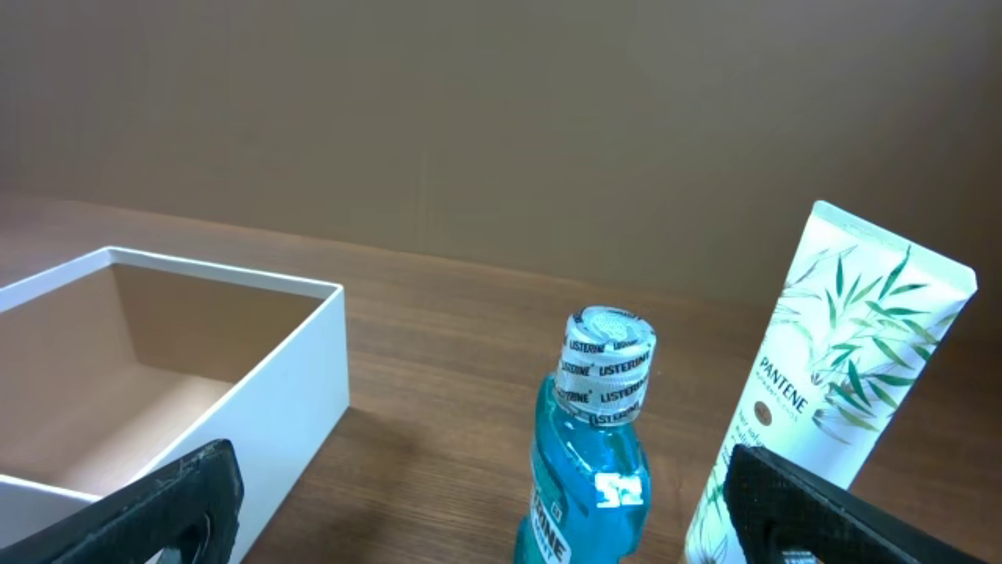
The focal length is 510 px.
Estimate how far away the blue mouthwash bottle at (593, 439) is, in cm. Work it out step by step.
Actual size ≈ 4.0 cm
Endpoints: (535, 431), (642, 447)
Size in pixels = √((642 − 535)² + (447 − 431)²) = 108 px
Depth = focal length × actual size ÷ size in pixels = 510 × 4.0 ÷ 108 = 18.9 cm
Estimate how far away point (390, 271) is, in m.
0.601
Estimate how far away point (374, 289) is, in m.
0.560
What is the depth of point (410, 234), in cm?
64.7
